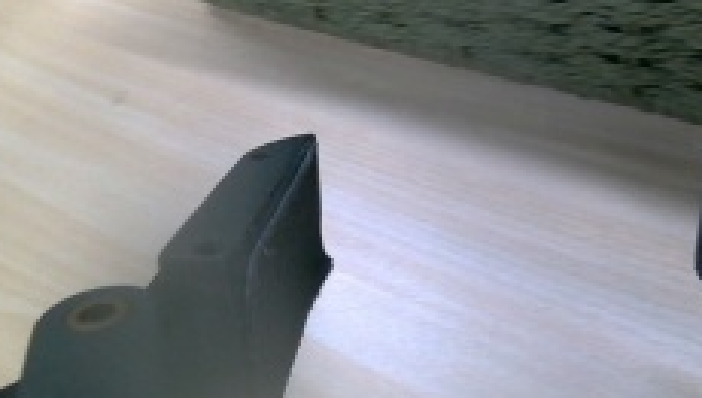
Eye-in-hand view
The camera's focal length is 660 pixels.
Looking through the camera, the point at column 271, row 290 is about 82mm away.
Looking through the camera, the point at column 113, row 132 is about 237mm away.
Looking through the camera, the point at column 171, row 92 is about 237mm away.
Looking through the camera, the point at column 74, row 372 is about 64mm away.
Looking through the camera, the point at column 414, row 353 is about 159mm away.
